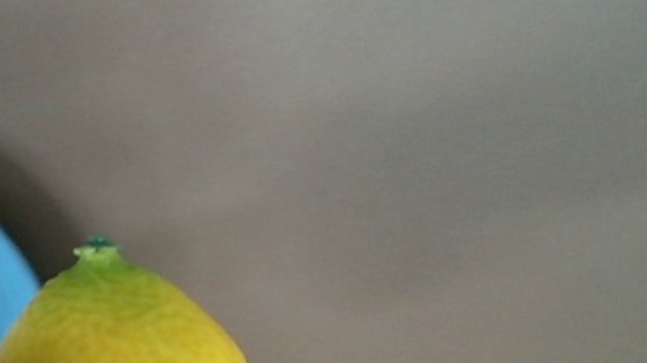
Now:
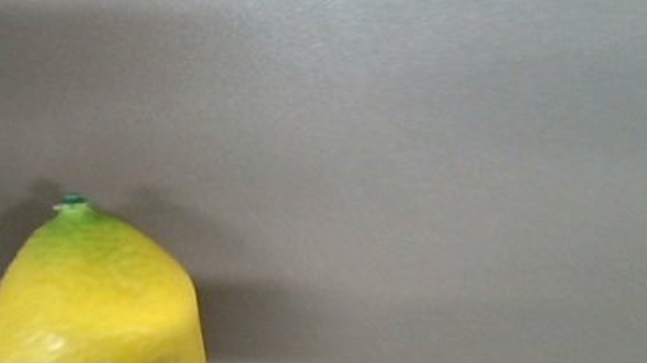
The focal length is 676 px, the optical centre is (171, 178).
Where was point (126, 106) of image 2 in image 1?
[625, 143]
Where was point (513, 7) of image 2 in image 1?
out of view
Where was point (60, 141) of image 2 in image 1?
[578, 181]
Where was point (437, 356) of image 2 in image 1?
out of view
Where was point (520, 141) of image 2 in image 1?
out of view
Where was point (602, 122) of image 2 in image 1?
out of view
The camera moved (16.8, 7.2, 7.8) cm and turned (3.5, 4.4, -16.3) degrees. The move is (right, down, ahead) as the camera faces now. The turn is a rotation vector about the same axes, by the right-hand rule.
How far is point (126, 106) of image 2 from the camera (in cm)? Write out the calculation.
In image 1: (625, 143)
Lens distortion: small
Without the rotation = (625, 143) rotated by (-3.5, -4.4, 16.3) degrees = (542, 301)
Disparity in x = 542 - 126 = 416 px
Pixels from centre = 542 - 171 = 371 px
Depth = (focal length * move right - pixels from centre * move ahead) / disparity = (676 * 16.8 - 371 * 7.8) / 416 = (11356.8 - 2893.8) / 416 = 8463 / 416 = 20.3 cm
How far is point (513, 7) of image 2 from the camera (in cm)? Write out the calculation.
In image 1: out of view, so can't triangulate
Depth ~ 19.4 cm
